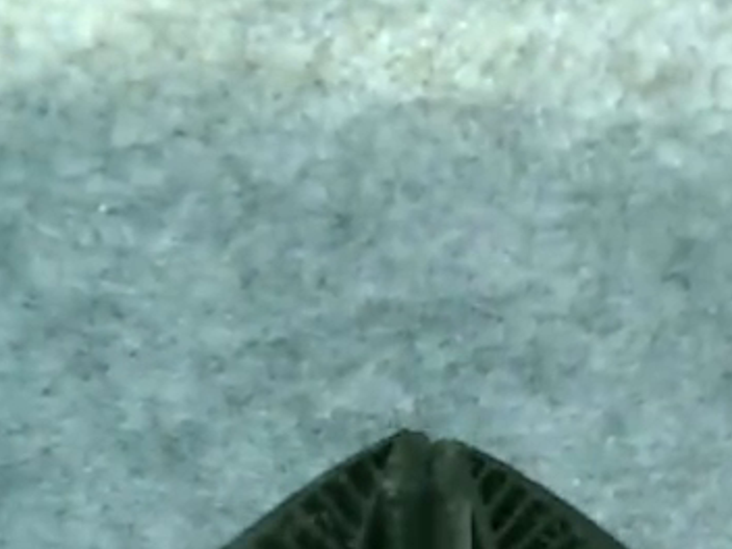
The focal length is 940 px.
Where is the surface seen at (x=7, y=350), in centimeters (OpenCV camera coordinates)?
(-4.6, 1.0, 13.0)

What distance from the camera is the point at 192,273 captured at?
125 millimetres

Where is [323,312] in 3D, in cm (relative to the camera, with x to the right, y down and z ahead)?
(-0.5, 0.5, 12.4)

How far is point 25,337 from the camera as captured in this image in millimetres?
130

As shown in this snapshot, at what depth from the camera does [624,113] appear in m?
0.11

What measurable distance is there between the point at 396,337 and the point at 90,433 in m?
0.04

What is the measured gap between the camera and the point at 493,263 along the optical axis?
0.12 m

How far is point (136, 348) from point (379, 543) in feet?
0.14

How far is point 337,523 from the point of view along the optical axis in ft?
0.34

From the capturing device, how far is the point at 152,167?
12.4 cm

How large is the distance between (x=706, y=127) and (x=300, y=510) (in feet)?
0.22

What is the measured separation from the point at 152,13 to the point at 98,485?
0.203ft

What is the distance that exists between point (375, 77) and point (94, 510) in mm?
69

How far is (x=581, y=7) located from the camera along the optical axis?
4.44 inches

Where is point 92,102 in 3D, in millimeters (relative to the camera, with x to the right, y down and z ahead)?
(-33, -21, 124)

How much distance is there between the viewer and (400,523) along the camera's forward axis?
10.9cm

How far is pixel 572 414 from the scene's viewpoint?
0.12 m
